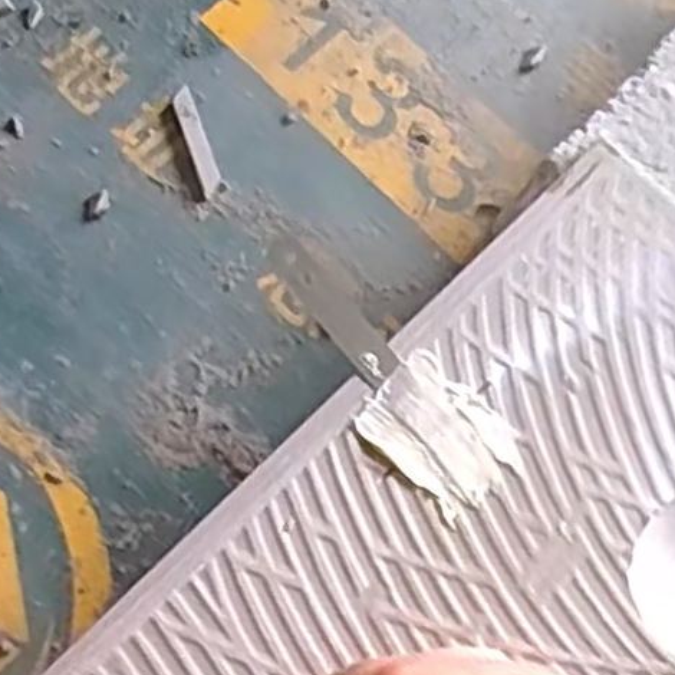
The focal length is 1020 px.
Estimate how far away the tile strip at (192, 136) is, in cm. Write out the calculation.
Endpoints: (178, 89), (214, 197)
True size ≈ 5.0 cm
Apparent size = √((214 - 178)² + (197 - 89)²) = 114 px
Distance = focal length × true size / apparent size = 1020 × 5.0 / 114 = 44.7 cm
